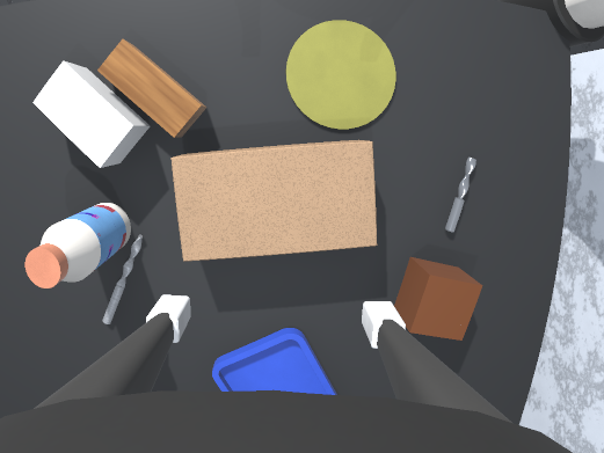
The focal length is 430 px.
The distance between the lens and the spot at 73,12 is 371 millimetres.
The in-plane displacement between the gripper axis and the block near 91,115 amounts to 158 millimetres left and 76 millimetres up.
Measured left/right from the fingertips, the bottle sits 150 millimetres left.
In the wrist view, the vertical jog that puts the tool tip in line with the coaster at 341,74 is 112 millimetres up.
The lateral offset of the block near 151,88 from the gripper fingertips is 110 millimetres left.
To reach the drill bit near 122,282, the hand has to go left.
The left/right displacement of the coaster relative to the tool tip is 57 millimetres right.
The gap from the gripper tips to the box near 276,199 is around 212 millimetres.
